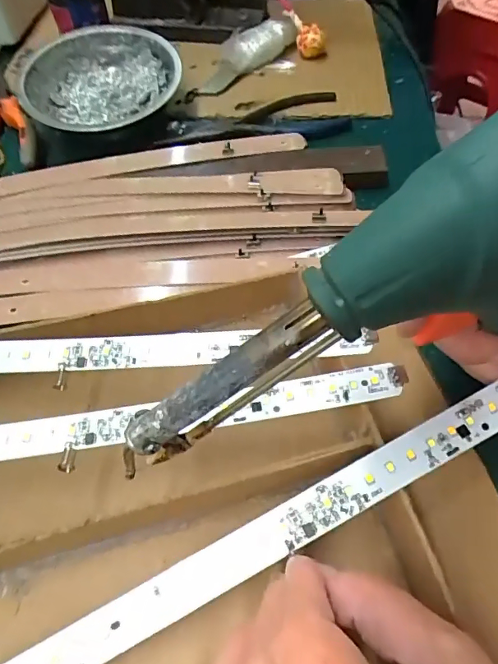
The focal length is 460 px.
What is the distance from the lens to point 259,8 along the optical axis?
1.518 ft

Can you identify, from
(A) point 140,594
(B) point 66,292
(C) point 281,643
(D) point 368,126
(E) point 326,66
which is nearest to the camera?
(C) point 281,643

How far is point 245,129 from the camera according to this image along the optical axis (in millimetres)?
373

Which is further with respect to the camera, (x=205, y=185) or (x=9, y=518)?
(x=205, y=185)

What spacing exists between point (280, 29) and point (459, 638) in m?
0.457

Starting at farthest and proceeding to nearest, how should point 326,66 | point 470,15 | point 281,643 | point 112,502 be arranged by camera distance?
1. point 470,15
2. point 326,66
3. point 112,502
4. point 281,643

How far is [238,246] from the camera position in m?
0.290

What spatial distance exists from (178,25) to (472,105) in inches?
55.36

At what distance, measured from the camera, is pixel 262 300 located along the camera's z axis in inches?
10.70

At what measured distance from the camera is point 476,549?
211mm

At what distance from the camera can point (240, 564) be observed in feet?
0.604

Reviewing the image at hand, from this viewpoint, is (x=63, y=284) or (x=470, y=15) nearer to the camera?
(x=63, y=284)

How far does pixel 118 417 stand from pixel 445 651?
0.495ft

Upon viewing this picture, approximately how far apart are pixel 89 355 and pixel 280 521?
121mm

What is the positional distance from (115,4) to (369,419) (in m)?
0.459

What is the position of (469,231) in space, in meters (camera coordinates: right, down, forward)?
(0.059, -0.027, 0.124)

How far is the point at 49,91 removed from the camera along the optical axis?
1.259 ft

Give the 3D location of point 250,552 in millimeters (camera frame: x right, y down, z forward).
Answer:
(0, 89, 185)

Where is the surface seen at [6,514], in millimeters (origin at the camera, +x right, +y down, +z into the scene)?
(-115, 87, 219)

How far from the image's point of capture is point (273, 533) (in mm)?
187

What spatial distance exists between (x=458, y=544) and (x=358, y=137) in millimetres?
308

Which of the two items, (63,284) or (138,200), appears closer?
(63,284)

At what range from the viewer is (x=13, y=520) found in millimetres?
217
